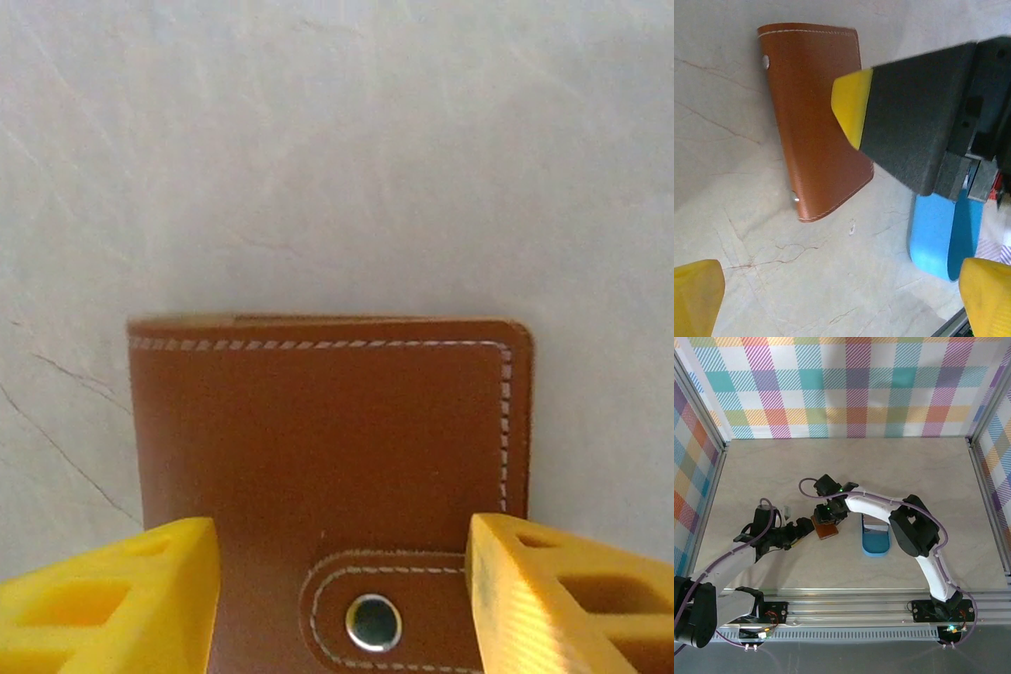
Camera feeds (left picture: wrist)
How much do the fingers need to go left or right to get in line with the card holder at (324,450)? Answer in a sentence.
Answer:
To be in line with the card holder at (324,450), the fingertips should slide 0.3 cm to the left.
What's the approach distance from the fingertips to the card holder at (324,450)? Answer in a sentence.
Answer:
The gripper's remaining advance to be level with the card holder at (324,450) is 1.0 cm.
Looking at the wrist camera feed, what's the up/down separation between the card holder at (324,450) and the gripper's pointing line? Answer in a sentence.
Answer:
Aligning the fingers with the card holder at (324,450), as seen in the wrist camera, takes a vertical move of 1.3 cm up.
